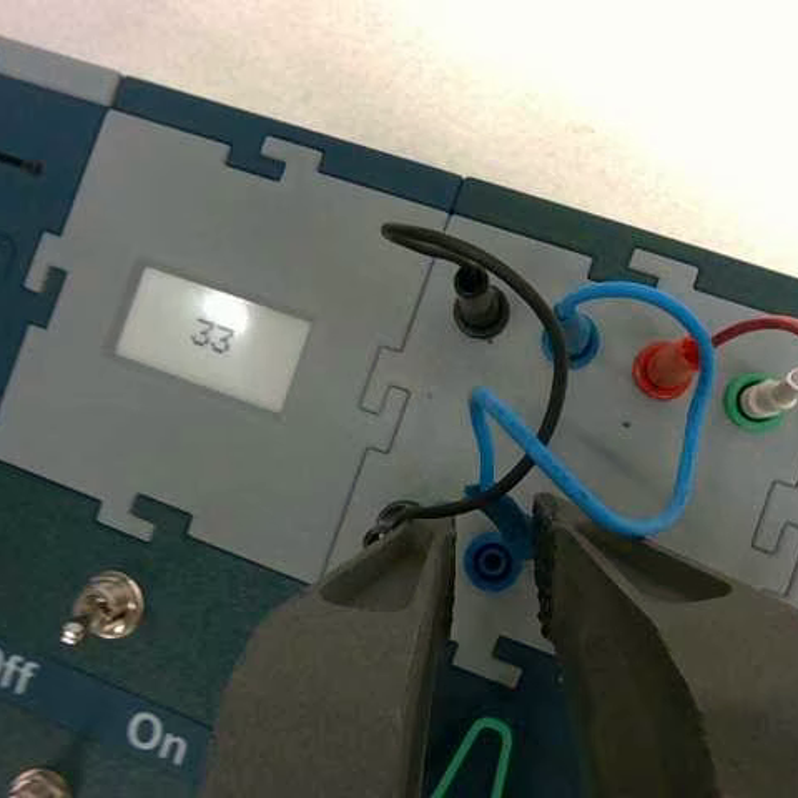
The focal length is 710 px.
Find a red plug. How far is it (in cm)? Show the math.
Pixel: (667, 361)
Opposite edges: (665, 341), (665, 399)
Size in pixels = 399 - 341 = 58 px
True size ≈ 1.4 cm
Distance from the camera = focal length · true size / size in pixels = 710 · 1.4 / 58 = 17.1 cm
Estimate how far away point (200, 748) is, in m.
0.179
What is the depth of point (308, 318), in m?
0.184
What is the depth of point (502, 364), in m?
0.177
